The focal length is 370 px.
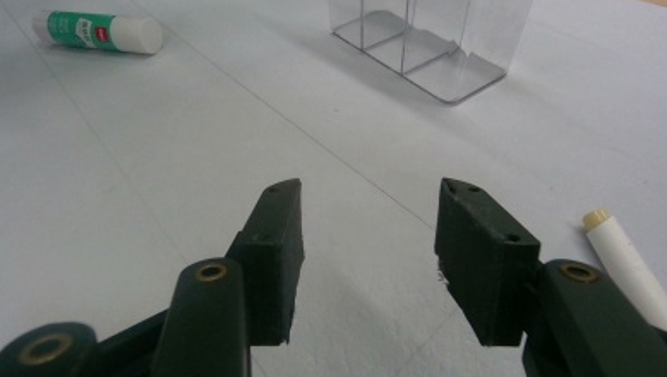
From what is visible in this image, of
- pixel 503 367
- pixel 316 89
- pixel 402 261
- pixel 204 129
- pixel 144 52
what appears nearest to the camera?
pixel 503 367

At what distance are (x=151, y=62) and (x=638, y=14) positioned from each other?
1.226 feet

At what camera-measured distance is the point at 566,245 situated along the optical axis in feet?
0.523

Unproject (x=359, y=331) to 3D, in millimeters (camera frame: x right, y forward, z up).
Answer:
(10, 141, -54)

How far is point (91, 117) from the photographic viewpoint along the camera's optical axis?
0.774ft

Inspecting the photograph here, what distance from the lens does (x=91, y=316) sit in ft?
0.494

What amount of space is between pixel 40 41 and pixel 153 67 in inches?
4.58

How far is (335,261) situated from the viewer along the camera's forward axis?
16.1cm

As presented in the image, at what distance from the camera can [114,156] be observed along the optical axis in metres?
0.211

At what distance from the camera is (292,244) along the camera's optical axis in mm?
85

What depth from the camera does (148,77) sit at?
0.262 metres

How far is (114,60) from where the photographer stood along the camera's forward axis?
0.280 meters

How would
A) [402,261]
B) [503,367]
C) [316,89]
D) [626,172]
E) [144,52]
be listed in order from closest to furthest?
[503,367] → [402,261] → [626,172] → [316,89] → [144,52]

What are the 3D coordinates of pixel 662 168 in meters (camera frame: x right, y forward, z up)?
(0.166, 0.184, 0.010)

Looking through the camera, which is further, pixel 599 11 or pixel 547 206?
pixel 599 11

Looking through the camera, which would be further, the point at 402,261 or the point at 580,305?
the point at 402,261

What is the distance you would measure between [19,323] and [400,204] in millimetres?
168

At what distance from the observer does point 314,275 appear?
157 mm

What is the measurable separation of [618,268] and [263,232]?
14.4 centimetres

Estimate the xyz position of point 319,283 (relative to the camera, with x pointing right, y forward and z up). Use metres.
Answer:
(-0.006, 0.155, -0.039)

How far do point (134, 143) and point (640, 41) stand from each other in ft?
1.132

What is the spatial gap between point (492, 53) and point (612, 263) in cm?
13.1

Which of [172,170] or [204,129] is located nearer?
[172,170]
